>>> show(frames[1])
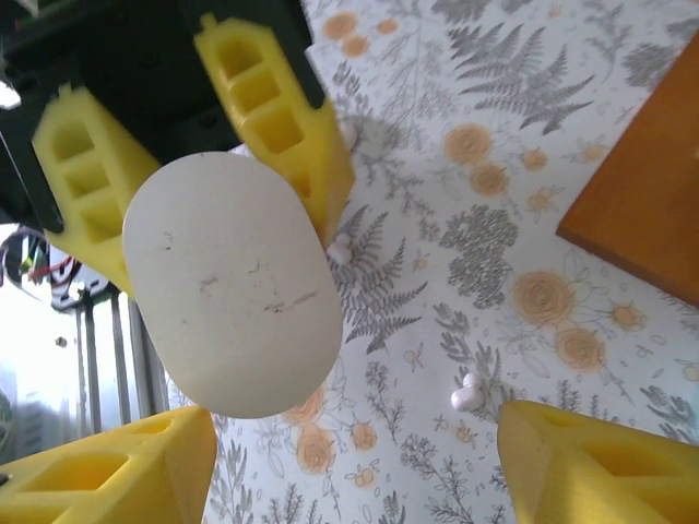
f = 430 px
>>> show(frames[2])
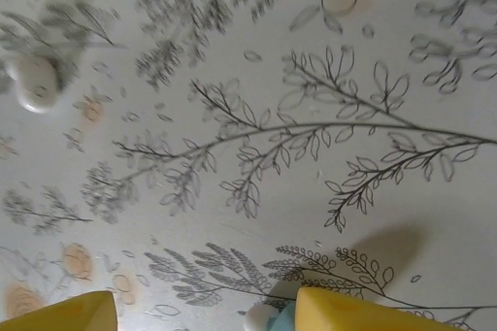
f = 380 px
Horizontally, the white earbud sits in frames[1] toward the right.
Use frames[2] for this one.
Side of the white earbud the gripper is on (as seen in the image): right
